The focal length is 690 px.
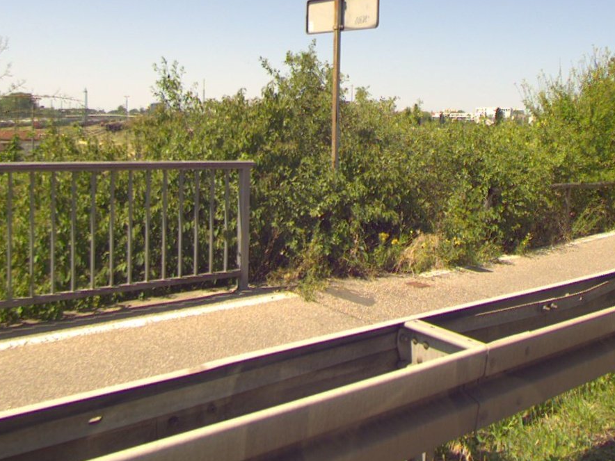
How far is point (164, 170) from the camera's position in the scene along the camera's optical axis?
16.9 ft

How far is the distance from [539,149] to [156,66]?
511cm

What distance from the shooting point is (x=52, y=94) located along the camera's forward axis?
934 centimetres

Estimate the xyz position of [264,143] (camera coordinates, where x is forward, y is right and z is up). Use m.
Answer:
(6.65, -0.42, 0.81)

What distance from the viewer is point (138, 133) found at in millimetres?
6586

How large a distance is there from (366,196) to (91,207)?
2884 mm

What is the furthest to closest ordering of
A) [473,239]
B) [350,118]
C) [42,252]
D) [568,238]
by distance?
[568,238] → [350,118] → [473,239] → [42,252]

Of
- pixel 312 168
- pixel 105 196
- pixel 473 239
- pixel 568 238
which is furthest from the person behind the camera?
pixel 568 238

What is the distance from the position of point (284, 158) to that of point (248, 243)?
1158mm

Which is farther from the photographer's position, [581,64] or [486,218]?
[581,64]

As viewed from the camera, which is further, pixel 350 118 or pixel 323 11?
pixel 350 118

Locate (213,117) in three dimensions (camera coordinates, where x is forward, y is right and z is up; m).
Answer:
(6.45, -0.89, 1.03)

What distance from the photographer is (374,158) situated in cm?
729

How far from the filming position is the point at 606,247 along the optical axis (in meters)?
8.76

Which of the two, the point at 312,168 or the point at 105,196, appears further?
the point at 312,168

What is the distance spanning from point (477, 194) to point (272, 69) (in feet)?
8.21

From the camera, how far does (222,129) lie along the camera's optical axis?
6.40 meters

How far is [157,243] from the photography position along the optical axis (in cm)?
583

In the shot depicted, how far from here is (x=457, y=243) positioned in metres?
7.31

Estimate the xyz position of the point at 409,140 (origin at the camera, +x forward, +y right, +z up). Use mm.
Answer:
(8169, 1222, 1033)

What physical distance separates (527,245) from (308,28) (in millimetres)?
3608

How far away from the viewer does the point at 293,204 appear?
20.7 feet

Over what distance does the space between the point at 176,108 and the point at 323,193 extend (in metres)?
1.76
